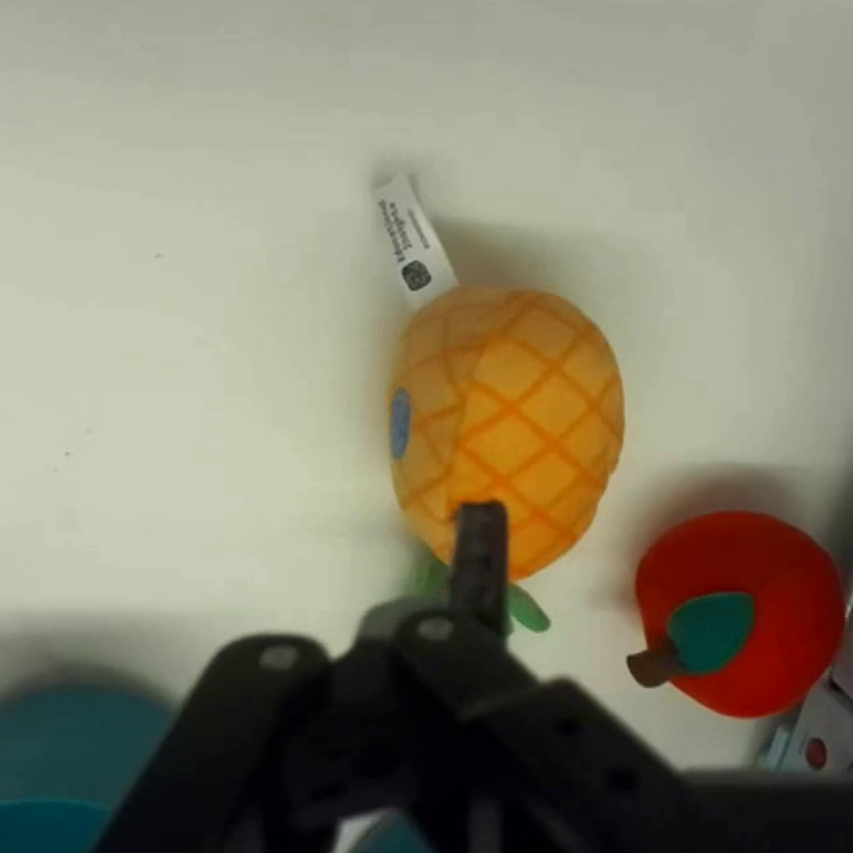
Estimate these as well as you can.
<question>How wide should I open the fingers to get around the red apple toy near <733, 608>?
a) 27 mm b) 74 mm c) 45 mm</question>
<answer>b</answer>
<question>Depth estimate for the red apple toy near <733, 608>, please.
a) 328 mm b) 151 mm</question>
<answer>a</answer>
<question>Calculate the distance from the teal pot near <41, 752> to the orange toy near <518, 405>.
a) 137 mm b) 203 mm c) 300 mm</question>
<answer>b</answer>
<question>What's the camera depth reading for the teal pot?
a) 617 mm b) 1195 mm c) 318 mm d) 164 mm</question>
<answer>c</answer>
